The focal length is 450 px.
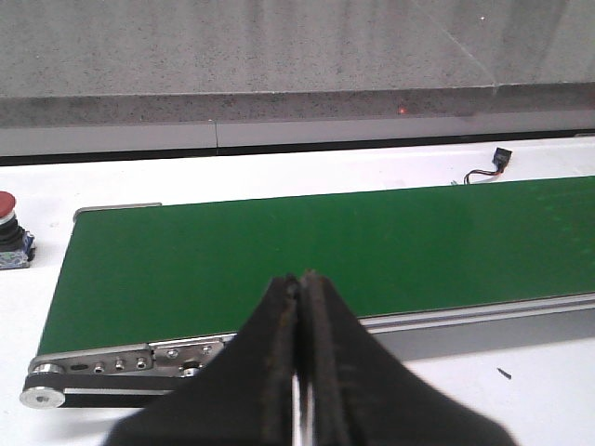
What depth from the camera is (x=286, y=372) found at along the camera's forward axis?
0.07m

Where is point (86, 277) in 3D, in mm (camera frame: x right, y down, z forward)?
(-170, 60, 369)

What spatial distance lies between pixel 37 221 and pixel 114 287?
0.21 meters

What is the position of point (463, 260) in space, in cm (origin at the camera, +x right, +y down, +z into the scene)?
(14.4, 5.1, 40.0)

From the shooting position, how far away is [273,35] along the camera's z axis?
0.70 m

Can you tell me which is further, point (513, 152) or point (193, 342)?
point (513, 152)

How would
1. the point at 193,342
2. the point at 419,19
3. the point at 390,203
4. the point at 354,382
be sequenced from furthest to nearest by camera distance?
the point at 419,19 > the point at 390,203 > the point at 193,342 > the point at 354,382

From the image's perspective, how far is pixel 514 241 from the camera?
421 mm

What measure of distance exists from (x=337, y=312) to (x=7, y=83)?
59.6 centimetres

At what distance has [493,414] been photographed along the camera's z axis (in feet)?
1.22

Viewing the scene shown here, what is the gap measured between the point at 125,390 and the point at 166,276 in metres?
0.09

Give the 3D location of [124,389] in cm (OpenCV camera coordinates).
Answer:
(-11.9, 12.8, 31.4)

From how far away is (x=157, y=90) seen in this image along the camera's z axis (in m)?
0.55

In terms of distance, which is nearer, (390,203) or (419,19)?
(390,203)

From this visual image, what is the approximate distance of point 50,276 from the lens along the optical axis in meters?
0.45

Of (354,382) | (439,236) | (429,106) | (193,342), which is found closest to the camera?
(354,382)

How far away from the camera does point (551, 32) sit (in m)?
0.77

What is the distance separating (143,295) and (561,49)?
2.334 feet

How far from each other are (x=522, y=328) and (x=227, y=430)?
446mm

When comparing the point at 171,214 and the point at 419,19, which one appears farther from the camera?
the point at 419,19

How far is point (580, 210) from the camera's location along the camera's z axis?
0.46m

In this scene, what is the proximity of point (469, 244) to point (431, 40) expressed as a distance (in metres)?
0.42

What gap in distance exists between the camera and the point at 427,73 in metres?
0.63
